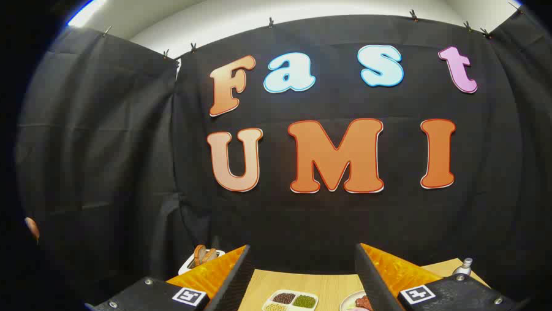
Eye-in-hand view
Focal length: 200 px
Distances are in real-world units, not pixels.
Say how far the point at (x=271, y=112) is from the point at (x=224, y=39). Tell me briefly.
roughly 0.684 meters

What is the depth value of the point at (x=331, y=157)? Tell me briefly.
Approximately 0.738 meters.

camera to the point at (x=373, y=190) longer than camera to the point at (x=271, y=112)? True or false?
false

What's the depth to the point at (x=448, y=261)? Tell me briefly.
About 0.511 meters from the camera.

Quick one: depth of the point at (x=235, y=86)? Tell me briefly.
Around 0.922 meters.

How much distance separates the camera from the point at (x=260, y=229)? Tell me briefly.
The camera is 0.871 meters from the point at (x=260, y=229).

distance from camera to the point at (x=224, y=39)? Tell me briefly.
It's 0.992 meters away.

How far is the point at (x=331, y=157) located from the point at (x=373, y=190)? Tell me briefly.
The distance is about 0.216 meters.

